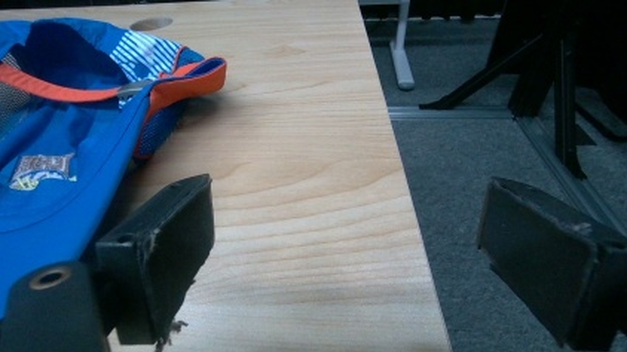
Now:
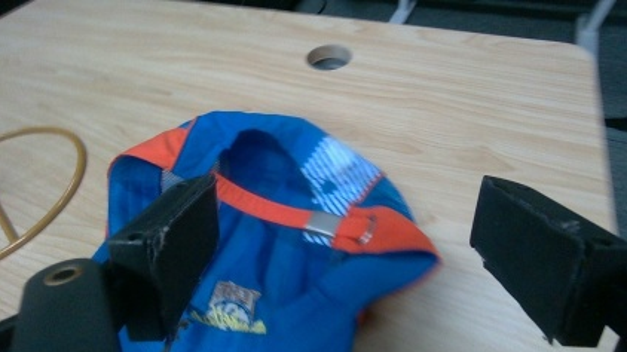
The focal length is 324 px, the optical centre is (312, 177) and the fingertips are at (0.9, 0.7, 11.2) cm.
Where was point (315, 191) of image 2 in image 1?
[129, 75]
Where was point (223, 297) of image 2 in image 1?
[31, 169]
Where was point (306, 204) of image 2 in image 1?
[120, 85]
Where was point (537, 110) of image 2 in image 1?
[321, 24]
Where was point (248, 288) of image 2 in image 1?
[61, 155]
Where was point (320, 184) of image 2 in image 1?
[131, 68]
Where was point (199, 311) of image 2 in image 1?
[1, 184]
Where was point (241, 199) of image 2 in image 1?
[46, 89]
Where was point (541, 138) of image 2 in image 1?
[324, 35]
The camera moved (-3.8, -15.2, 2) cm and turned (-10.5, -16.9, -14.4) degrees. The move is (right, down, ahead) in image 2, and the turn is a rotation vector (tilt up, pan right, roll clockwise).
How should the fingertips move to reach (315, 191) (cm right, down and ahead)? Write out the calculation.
Match in image 1: (129, 75)
Lens distortion: small
With the camera's turn undone = (129, 75) rotated by (10.5, 16.9, 14.4) degrees = (266, -11)
Disparity in y = -11 − 191 = -202 px
Pixels from centre = -11 − 177 = -188 px
Depth = (focal length × move down − pixels from centre × move ahead) ÷ disparity = (324 × (-15.2) − (-188) × 2) ÷ (-202) = (-4924.8 − (-376)) ÷ (-202) = -4548.8 ÷ (-202) = 22.5 cm
Right of the camera = (x − centre x) × depth ÷ focal length = (315 − 312) × 22.5 ÷ 324 = 0.2 cm
Down from the camera = (y − centre y) × depth ÷ focal length = (191 − 177) × 22.5 ÷ 324 = 1.0 cm
From the fingertips = (right, down, depth) − fingertips = (0.2, 1.0, 22.5) − (0.9, 0.7, 11.2) = (-0.7, 0.3, 11.3) cm
Between the fingers? no
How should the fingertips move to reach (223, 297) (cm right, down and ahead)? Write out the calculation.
Match in image 1: (31, 169)
Lens distortion: small
With the camera's turn undone = (31, 169) rotated by (10.5, 16.9, 14.4) degrees = (176, 66)
Disparity in y = 66 − 297 = -231 px
Pixels from centre = 66 − 177 = -111 px
Depth = (focal length × move down − pixels from centre × move ahead) ÷ disparity = (324 × (-15.2) − (-111) × 2) ÷ (-231) = (-4924.8 − (-222)) ÷ (-231) = -4702.8 ÷ (-231) = 20.4 cm
Right of the camera = (x − centre x) × depth ÷ focal length = (223 − 312) × 20.4 ÷ 324 = -5.6 cm
Down from the camera = (y − centre y) × depth ÷ focal length = (297 − 177) × 20.4 ÷ 324 = 7.6 cm
From the fingertips = (right, down, depth) − fingertips = (-5.6, 7.6, 20.4) − (0.9, 0.7, 11.2) = (-6.5, 6.9, 9.2) cm
Between the fingers? no
